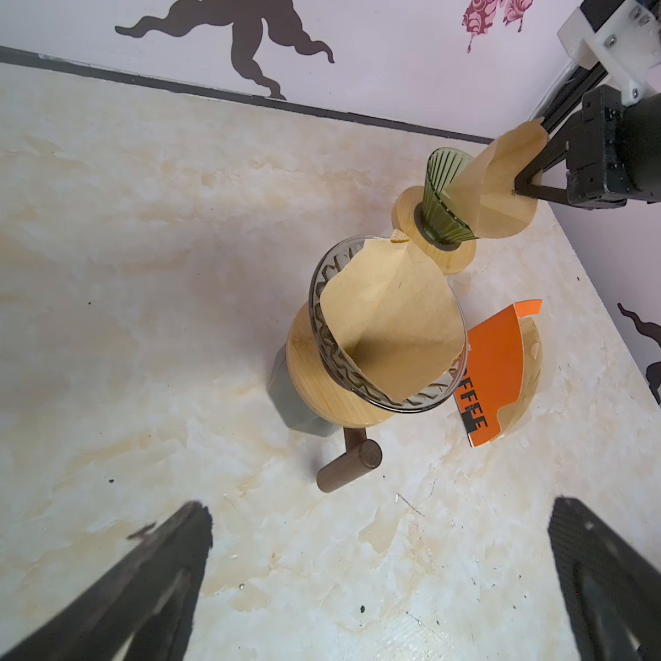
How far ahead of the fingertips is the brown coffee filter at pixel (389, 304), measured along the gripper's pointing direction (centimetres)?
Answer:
That'd be 17.5 centimetres.
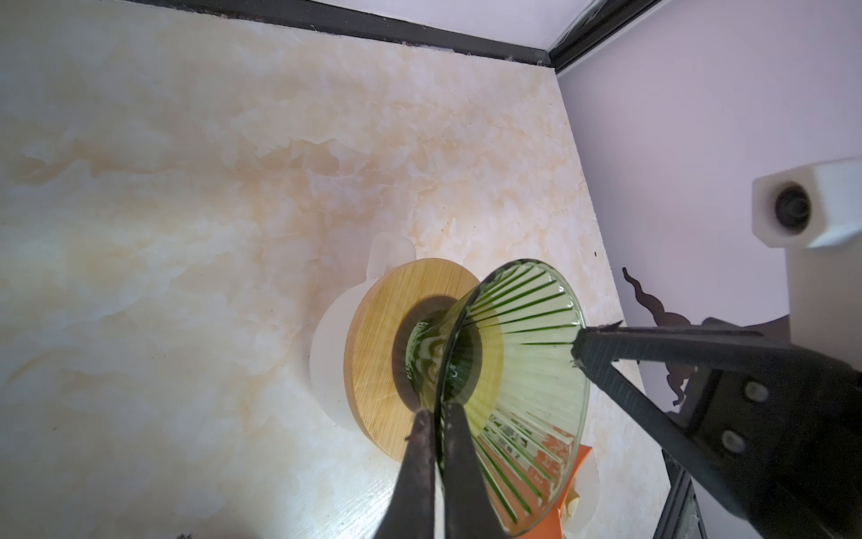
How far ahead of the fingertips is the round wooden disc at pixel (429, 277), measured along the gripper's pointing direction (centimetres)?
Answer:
That'd be 8.0 centimetres.
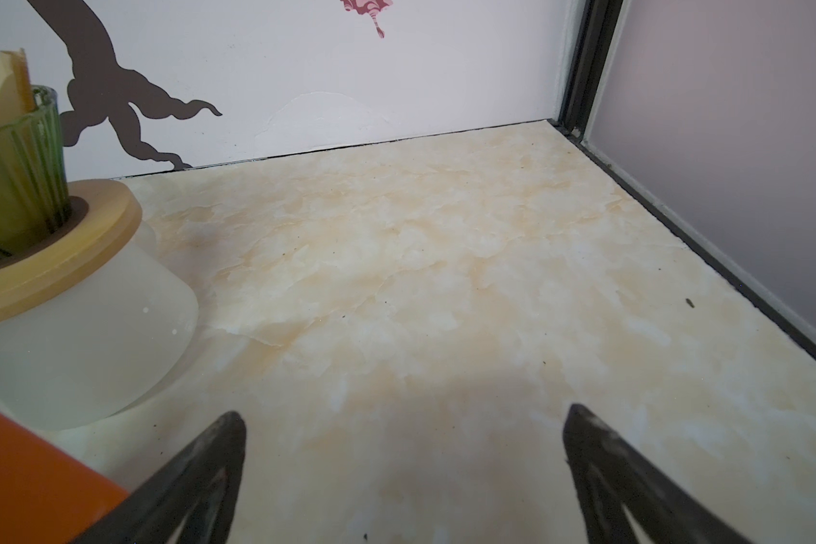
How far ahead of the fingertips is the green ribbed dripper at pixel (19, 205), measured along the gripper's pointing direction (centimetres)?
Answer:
That'd be 7.5 centimetres.
